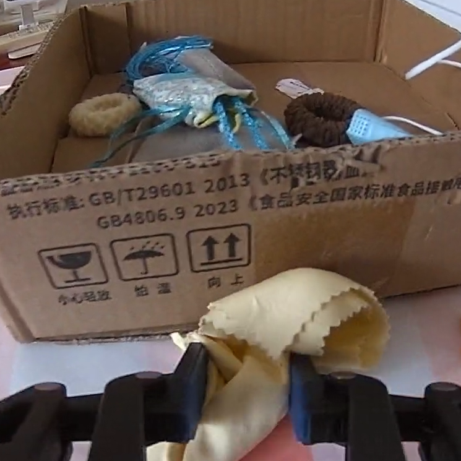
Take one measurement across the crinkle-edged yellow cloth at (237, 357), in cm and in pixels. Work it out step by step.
Real size: about 4.1 cm
Edge pixels: (206, 313), (281, 419)
Size in the image = sqrt((281 - 206)^2 + (419 - 313)^2) = 130 px
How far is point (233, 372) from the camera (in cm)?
13.5
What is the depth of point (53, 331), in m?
0.164
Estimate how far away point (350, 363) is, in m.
0.148
